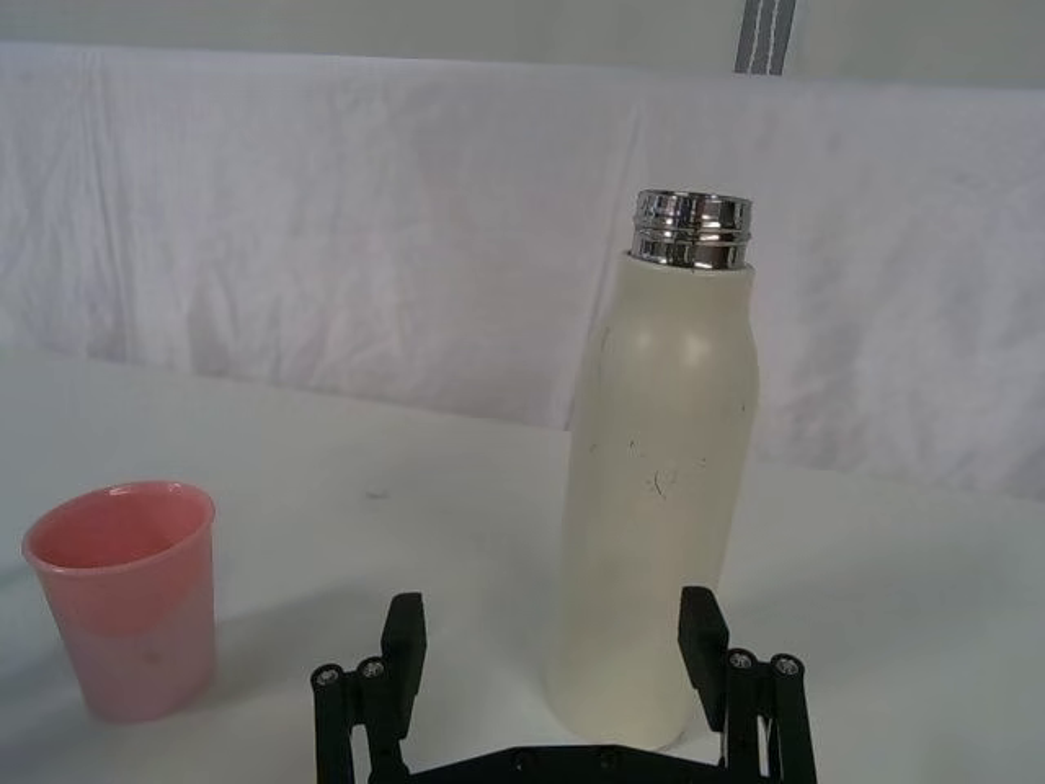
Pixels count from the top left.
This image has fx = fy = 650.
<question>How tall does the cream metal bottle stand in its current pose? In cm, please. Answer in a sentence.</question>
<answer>It's 22.1 cm tall.</answer>
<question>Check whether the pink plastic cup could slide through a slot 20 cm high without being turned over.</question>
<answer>Yes.</answer>
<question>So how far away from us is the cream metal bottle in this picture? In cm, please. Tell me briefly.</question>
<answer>Close to 21.3 cm.</answer>
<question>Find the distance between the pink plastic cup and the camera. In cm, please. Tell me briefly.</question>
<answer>About 23.8 cm from the camera.</answer>
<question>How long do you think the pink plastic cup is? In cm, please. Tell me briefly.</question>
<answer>close to 9.9 cm</answer>
